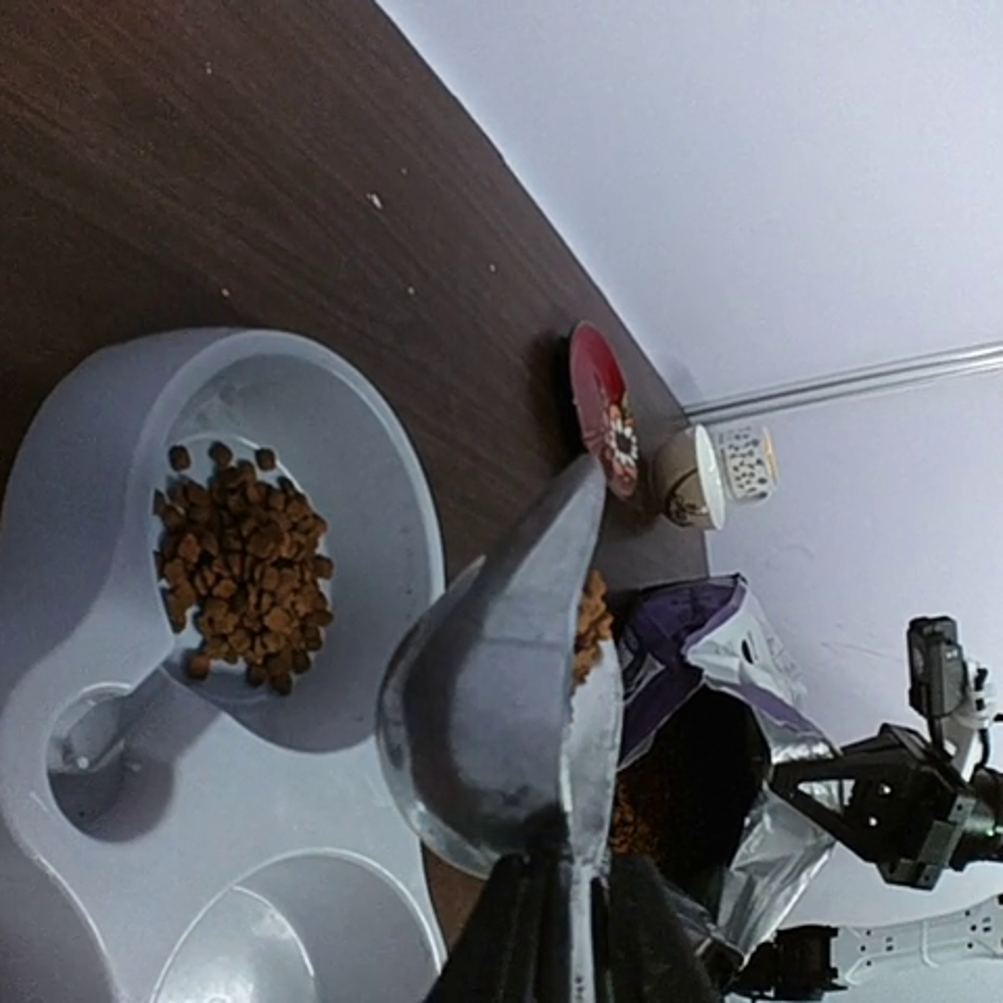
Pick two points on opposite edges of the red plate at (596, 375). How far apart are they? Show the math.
Physical size ≈ 15.2 cm
Opposite edges: (585, 325), (621, 495)
Size in the image = √((621 − 585)² + (495 − 325)²) = 174 px
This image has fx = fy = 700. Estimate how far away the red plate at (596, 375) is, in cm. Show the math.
Distance from the camera = focal length × physical size / size in the image = 700 × 15.2 / 174 = 61.1 cm
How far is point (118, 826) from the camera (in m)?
0.12
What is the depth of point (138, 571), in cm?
14.2
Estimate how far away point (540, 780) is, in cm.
9.1
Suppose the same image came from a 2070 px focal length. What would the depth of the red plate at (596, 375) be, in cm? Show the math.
Distance from the camera = focal length × physical size / size in the image = 2070 × 15.2 / 174 = 180.8 cm
